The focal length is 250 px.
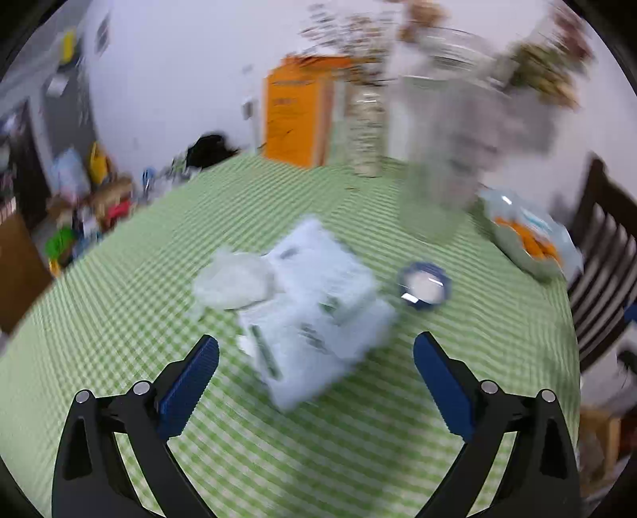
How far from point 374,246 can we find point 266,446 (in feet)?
0.838

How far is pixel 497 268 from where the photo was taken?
28.1 centimetres

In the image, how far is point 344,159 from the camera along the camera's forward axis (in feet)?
1.615

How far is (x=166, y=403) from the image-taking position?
6.1 cm

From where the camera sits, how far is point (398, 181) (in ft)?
1.494

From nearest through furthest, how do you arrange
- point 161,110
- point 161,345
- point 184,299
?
point 161,345 < point 184,299 < point 161,110

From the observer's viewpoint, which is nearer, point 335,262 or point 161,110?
point 335,262

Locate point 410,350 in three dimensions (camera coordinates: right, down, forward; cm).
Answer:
(8.8, 7.7, 20.7)

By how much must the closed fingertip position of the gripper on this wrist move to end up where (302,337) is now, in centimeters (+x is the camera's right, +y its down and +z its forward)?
(-1.0, 1.9, 5.5)

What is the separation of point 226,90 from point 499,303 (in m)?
0.914

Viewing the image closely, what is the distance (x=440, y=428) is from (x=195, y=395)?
187 mm

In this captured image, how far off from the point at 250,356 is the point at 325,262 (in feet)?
0.359

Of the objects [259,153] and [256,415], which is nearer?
[256,415]

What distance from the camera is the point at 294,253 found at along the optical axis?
25.8 cm

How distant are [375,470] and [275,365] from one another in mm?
116

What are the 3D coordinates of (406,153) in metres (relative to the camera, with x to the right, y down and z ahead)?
(0.214, -0.273, 0.508)

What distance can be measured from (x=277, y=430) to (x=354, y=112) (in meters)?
0.492

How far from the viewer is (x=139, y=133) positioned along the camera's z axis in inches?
40.55

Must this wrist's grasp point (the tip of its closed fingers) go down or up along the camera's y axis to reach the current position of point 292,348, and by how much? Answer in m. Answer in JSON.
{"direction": "down", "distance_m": 0.027}

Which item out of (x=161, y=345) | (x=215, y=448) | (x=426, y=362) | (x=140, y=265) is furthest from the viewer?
(x=140, y=265)

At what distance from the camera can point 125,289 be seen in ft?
0.819

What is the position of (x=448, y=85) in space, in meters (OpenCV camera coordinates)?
(0.139, -0.192, 0.175)

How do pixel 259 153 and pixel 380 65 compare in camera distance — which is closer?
pixel 380 65

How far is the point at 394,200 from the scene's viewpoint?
400 mm

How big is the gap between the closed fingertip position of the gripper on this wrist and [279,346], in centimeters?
6.7

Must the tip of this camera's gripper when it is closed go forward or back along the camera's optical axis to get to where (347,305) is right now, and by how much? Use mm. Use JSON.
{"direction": "forward", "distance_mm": 60}

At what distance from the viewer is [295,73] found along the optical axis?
388 millimetres
